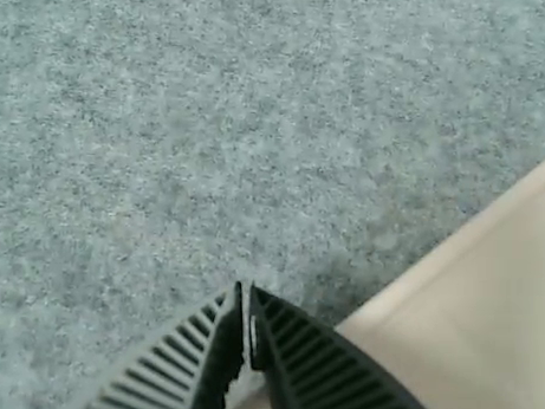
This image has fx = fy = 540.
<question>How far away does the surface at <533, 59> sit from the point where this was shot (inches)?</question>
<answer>The surface at <533, 59> sits about 8.4 in away.</answer>
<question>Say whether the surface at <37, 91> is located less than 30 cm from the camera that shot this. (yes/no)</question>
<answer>Yes.</answer>
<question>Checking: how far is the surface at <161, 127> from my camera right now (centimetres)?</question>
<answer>Depth: 19.7 cm.</answer>
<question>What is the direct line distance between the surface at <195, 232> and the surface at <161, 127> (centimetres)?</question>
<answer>Estimated: 4.2 cm.</answer>
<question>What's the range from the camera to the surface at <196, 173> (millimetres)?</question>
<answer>I'd estimate 191 mm.</answer>
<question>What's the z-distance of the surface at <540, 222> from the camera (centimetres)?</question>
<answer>It's roughly 15.9 cm from the lens.</answer>
